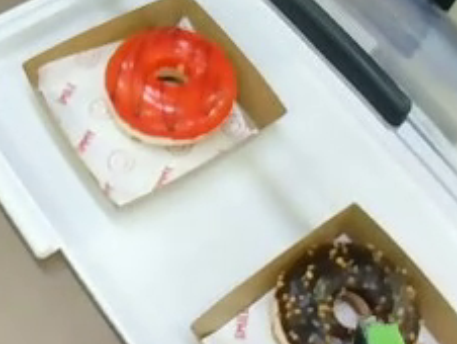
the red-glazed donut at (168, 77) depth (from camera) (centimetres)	51.8
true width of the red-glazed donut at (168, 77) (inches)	3.5
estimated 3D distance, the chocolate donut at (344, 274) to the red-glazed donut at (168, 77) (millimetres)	185
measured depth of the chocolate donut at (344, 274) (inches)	17.2
